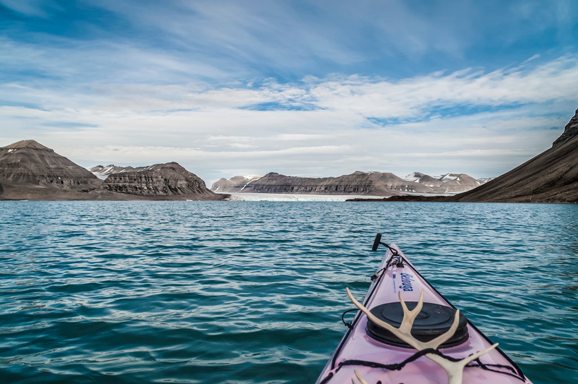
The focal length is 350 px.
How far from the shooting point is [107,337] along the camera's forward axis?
616cm

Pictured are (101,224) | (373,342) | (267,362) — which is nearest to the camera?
(373,342)

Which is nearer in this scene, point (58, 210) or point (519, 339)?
point (519, 339)

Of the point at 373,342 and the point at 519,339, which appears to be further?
the point at 519,339

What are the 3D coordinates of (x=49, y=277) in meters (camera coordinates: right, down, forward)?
(-7.17, 2.56, 10.56)

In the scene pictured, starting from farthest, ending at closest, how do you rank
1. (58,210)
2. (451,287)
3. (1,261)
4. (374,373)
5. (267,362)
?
(58,210), (1,261), (451,287), (267,362), (374,373)

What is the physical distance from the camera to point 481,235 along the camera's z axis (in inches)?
894

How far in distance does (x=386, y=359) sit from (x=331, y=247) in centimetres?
1348

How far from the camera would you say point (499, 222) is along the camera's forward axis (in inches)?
1318

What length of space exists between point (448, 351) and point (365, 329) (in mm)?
914

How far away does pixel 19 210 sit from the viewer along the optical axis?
59.7m

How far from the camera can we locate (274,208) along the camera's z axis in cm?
7469

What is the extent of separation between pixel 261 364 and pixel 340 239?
15.4m

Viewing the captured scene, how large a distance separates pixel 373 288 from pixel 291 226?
22.6m

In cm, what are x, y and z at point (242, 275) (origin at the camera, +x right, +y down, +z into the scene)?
(-144, 257, 1088)

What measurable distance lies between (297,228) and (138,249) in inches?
537

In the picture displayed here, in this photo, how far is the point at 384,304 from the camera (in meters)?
4.61

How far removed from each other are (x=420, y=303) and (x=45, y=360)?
17.7ft

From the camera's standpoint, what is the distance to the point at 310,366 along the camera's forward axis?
516 centimetres

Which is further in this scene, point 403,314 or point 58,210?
point 58,210

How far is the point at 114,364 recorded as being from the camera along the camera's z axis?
5.20 metres

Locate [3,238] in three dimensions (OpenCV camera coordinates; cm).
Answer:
(-1649, 267, 2036)

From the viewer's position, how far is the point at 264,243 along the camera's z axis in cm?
1820
